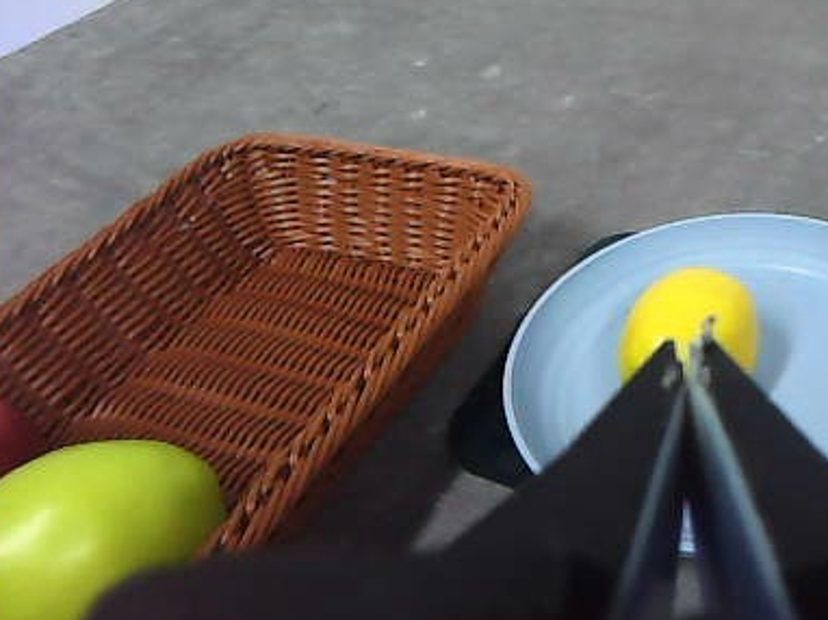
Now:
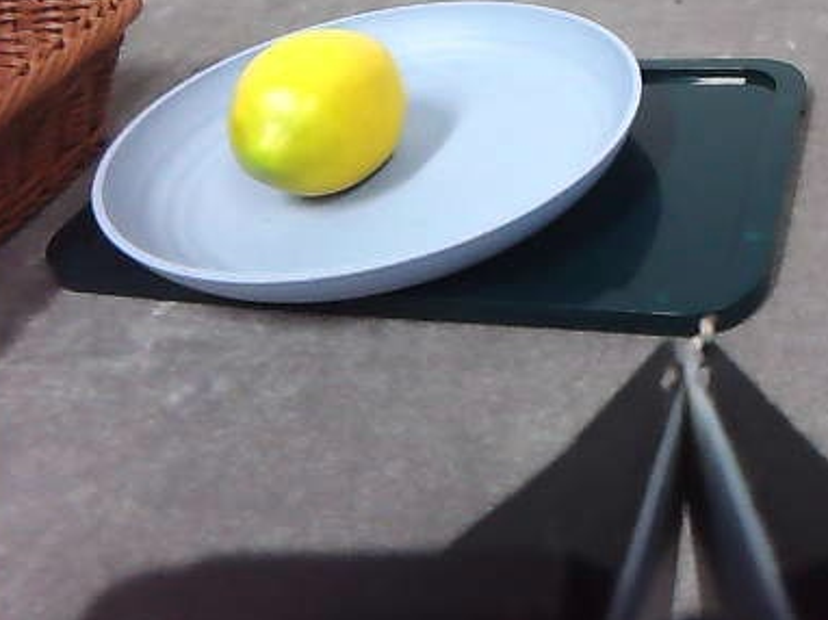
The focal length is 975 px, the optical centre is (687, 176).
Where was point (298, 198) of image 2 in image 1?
hidden
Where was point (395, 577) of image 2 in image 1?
on the gripper
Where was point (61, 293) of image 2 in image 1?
[462, 475]
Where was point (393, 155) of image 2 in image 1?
hidden
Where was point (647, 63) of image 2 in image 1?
out of view
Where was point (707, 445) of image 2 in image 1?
on the gripper
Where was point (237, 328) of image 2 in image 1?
hidden
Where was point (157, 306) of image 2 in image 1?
hidden
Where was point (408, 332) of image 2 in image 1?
hidden
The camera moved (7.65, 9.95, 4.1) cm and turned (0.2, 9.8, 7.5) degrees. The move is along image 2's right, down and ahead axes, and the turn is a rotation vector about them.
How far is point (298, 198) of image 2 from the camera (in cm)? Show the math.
Same point in image 1: hidden, so can't triangulate
Depth by eye ≈ 36.5 cm
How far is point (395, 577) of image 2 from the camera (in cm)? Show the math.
Same point in image 1: it moves with the camera, so can't triangulate
Depth by eye ≈ 5.6 cm
